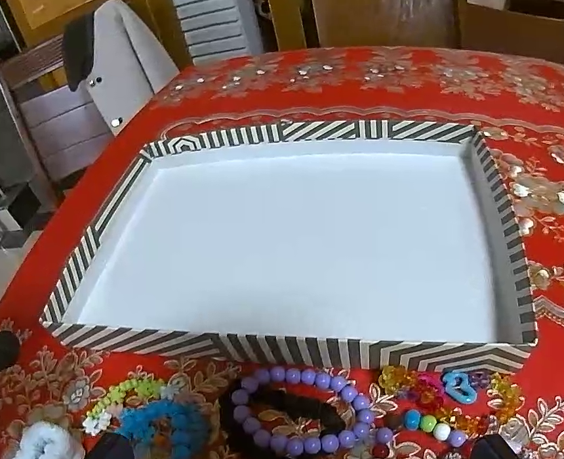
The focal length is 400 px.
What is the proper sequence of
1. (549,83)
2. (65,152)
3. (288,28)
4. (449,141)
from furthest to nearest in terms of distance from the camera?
(288,28) > (65,152) > (549,83) > (449,141)

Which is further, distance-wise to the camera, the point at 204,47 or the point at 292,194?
the point at 204,47

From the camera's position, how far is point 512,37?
2.586 ft

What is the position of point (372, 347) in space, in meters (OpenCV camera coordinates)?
(0.047, 0.059, 0.198)

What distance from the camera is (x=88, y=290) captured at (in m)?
0.310

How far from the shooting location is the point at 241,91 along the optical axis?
553mm

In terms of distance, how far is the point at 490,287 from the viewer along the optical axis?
0.803ft

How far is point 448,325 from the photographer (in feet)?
0.758

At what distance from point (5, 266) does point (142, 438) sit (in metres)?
2.040

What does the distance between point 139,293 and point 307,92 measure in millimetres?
339

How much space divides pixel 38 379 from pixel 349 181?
0.306 m

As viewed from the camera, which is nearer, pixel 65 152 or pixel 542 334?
pixel 542 334

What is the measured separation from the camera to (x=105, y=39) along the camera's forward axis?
2.677ft

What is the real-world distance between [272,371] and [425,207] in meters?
0.181

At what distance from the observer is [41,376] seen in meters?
0.264

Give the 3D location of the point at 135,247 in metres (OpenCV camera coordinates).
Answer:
(-0.130, 0.012, 0.344)

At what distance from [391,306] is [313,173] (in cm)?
15.8

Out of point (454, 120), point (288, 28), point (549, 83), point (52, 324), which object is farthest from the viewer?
point (288, 28)

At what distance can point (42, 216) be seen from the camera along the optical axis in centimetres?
198.2

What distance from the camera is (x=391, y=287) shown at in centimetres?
26.0

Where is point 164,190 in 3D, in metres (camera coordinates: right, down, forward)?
(-0.117, -0.042, 0.398)

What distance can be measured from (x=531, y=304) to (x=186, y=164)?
0.345 m

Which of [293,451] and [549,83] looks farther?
[549,83]
